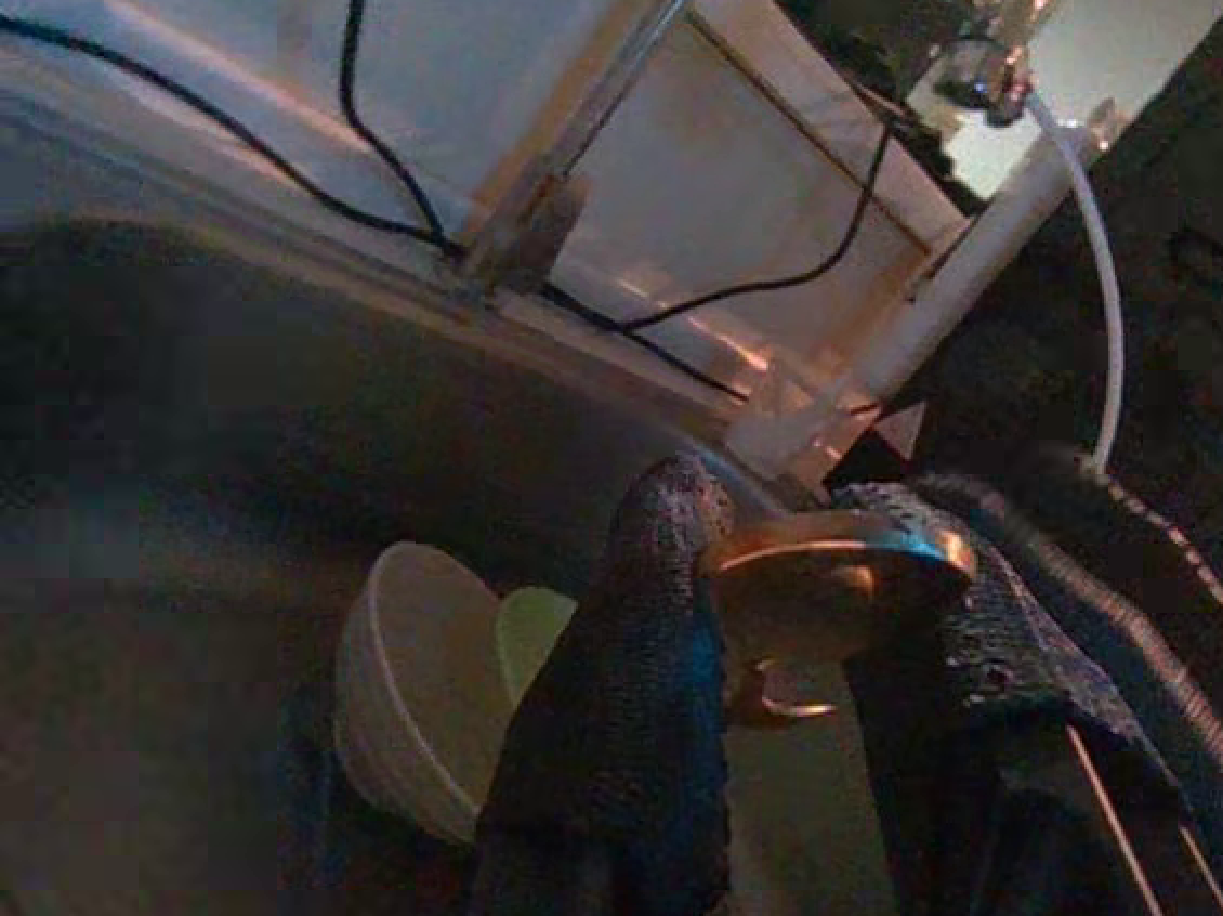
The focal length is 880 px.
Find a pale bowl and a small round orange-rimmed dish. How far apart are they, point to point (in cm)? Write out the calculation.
Pale bowl: at (421, 676), depth ≈ 41.6 cm
Small round orange-rimmed dish: at (832, 568), depth ≈ 7.5 cm
Gap in the image plane ≈ 17.5 cm
Depth gap = 41.6 - 7.5 = 34.1 cm
Straight-line distance = sqrt(gap in the image plane^2 + depth gap^2) = sqrt(17.5^2 + 34.1^2) = 38.3 cm
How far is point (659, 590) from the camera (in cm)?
7.5
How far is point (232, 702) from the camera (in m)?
0.39
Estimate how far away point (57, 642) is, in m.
0.36
